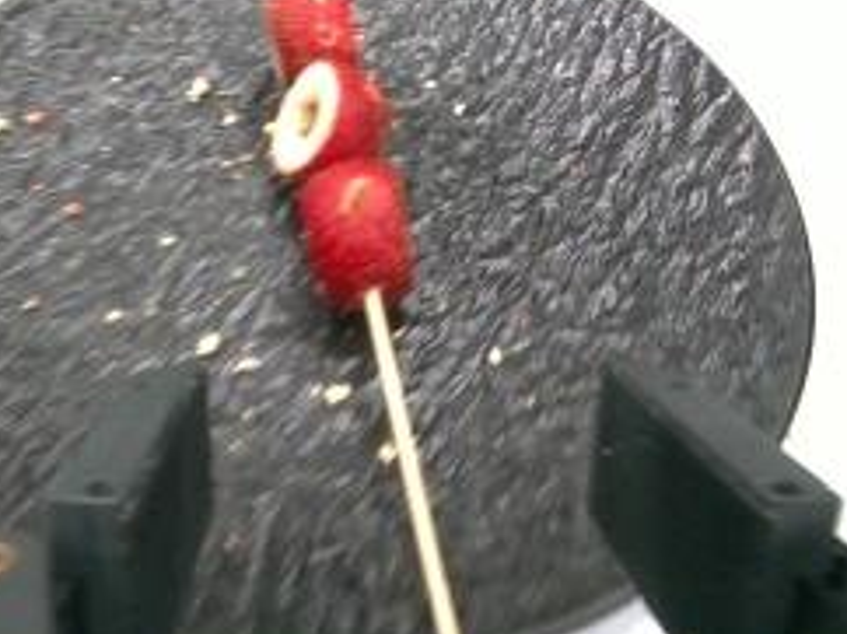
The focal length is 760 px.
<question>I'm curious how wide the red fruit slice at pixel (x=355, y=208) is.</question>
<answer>0.8 inches</answer>
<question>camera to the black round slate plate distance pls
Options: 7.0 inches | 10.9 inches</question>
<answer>7.0 inches</answer>
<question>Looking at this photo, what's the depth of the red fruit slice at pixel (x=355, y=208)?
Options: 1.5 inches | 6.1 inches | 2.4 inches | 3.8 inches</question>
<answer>6.1 inches</answer>
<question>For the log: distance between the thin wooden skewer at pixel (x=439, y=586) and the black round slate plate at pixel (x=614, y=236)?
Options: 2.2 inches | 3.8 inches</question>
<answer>3.8 inches</answer>
